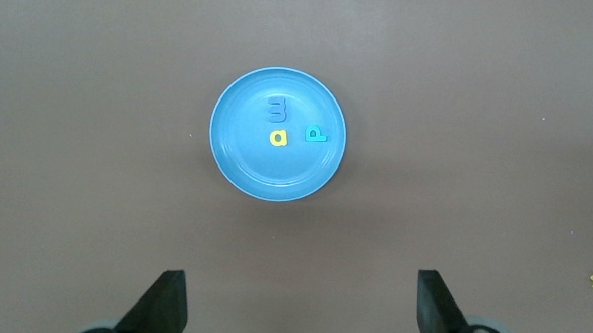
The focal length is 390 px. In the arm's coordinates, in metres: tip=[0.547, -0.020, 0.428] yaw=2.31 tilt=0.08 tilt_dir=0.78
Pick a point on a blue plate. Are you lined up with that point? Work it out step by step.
Blue plate: at (278, 135)
Going straight down, the gripper lands at: (320, 123)
Gap right in the image ≈ -0.062 m
Gap up in the image ≈ -0.016 m
Image right, in the arm's axes = (cos(yaw), sin(yaw)) = (cos(2.31), sin(2.31)) = (-0.674, 0.739)
Image up, in the arm's axes = (-sin(yaw), cos(yaw)) = (-0.739, -0.674)
Move = gap right · image right + gap up · image up = -0.062 · (-0.674, 0.739) + (-0.016) · (-0.739, -0.674) = (0.054, -0.035) m
Target = tip + move = (0.547, -0.020) + (0.054, -0.035) = (0.601, -0.055) m
Length of the move = √(0.054² + (-0.035)²) = 0.064 m
Lined up (within 0.02 m)? 0.064 ≥ 0.02, so no
